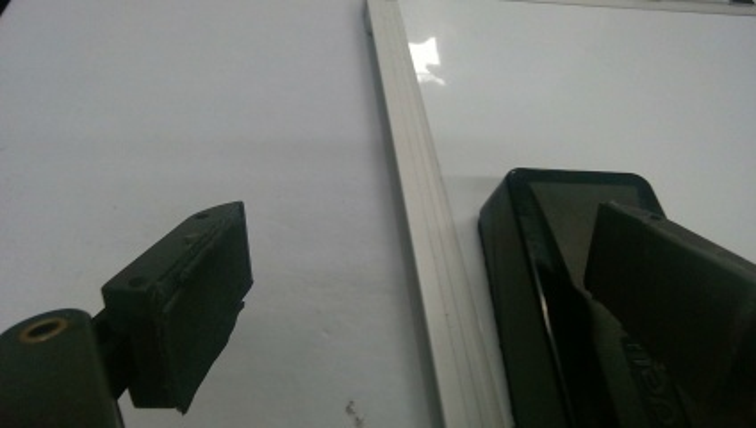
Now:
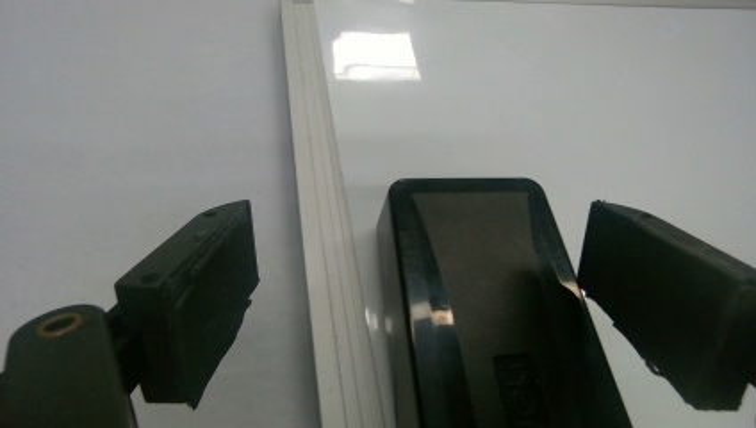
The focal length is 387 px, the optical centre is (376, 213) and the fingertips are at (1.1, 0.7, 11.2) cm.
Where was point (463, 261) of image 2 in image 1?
[584, 247]
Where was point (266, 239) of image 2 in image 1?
[364, 223]
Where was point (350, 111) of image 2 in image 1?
[440, 109]
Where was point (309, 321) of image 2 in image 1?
[420, 300]
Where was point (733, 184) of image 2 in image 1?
out of view
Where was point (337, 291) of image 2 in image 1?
[444, 273]
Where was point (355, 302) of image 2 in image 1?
[461, 284]
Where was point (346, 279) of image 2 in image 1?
[451, 262]
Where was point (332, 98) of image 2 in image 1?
[423, 97]
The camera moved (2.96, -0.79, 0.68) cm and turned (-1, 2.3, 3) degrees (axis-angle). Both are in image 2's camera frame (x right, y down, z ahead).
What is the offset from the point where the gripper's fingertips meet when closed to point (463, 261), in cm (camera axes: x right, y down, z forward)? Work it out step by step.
In image 1: (584, 247)
Lens distortion: small
Without the rotation = (584, 247) rotated by (1, -2.3, -3) degrees = (565, 229)
Disparity in x = 565 - 463 = 102 px
Pixels from centre = 565 - 376 = 189 px
Depth = (focal length · move right - pixels from centre · move ahead) / disparity = (387 · 2.96 - 189 · 0.68) / 102 = (1145.52 - 128.52) / 102 = 1017 / 102 = 10.0 cm
Right of the camera = (x - centre x) · depth / focal length = (463 - 376) · 10.0 / 387 = 2.2 cm
Down from the camera = (y - centre y) · depth / focal length = (261 - 213) · 10.0 / 387 = 1.2 cm
From the fingertips = (right, down, depth) - fingertips = (2.2, 1.2, 10.0) - (1.1, 0.7, 11.2) = (1.1, 0.5, -1.2) cm
Between the fingers? yes
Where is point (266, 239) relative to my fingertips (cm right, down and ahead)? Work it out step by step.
In image 1: (364, 223)
Lens distortion: small
Without the rotation = (364, 223) rotated by (1, -2.3, -3) degrees = (349, 217)
Disparity in x = 349 - 266 = 83 px
Pixels from centre = 349 - 376 = -27 px
Depth = (focal length · move right - pixels from centre · move ahead) / disparity = (387 · 2.96 - (-27) · 0.68) / 83 = (1145.52 - (-18.36)) / 83 = 1163.88 / 83 = 14.0 cm
Right of the camera = (x - centre x) · depth / focal length = (266 - 376) · 14.0 / 387 = -4.0 cm
Down from the camera = (y - centre y) · depth / focal length = (239 - 213) · 14.0 / 387 = 0.9 cm
From the fingertips = (right, down, depth) - fingertips = (-4.0, 0.9, 14.0) - (1.1, 0.7, 11.2) = (-5.1, 0.2, 2.8) cm
Between the fingers? no
